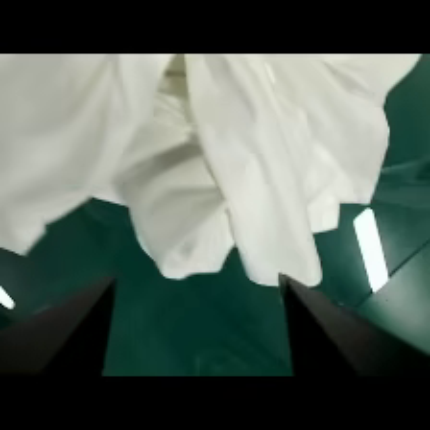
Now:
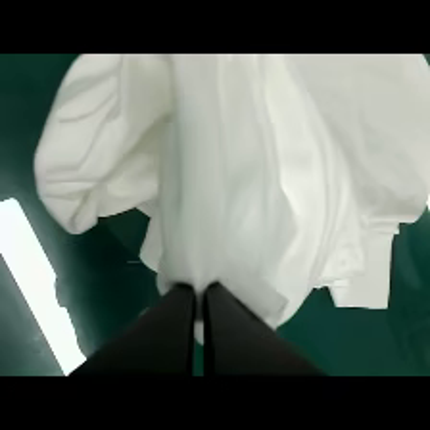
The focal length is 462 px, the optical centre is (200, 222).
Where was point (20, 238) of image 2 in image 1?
out of view
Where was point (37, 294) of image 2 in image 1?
out of view
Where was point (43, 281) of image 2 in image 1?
out of view
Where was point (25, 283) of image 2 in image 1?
out of view
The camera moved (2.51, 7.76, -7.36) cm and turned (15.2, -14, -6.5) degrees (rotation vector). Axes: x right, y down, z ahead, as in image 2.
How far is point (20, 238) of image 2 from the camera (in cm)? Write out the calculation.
Match in image 1: out of view, so can't triangulate
Depth ≈ 34.0 cm
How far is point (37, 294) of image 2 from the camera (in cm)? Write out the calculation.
Match in image 1: out of view, so can't triangulate
Depth ≈ 34.2 cm
